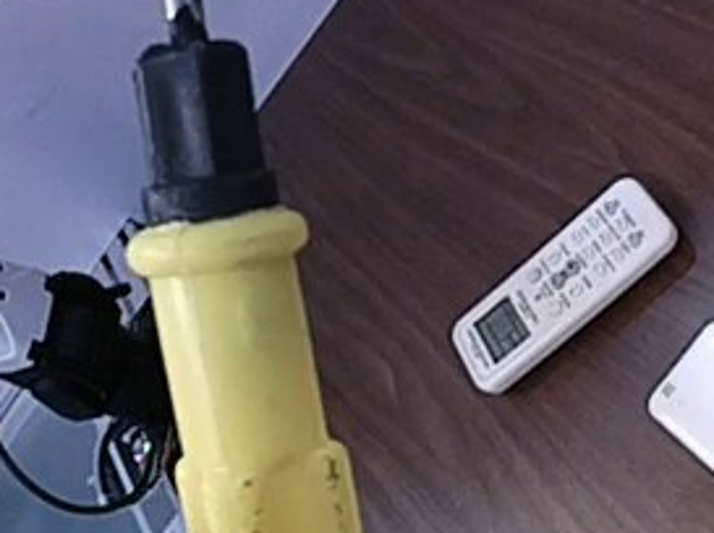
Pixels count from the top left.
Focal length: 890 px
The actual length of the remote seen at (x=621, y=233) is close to 5 inches.
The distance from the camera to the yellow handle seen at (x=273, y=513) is 3 inches.
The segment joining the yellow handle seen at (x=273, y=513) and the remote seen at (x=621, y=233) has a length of 15 inches.
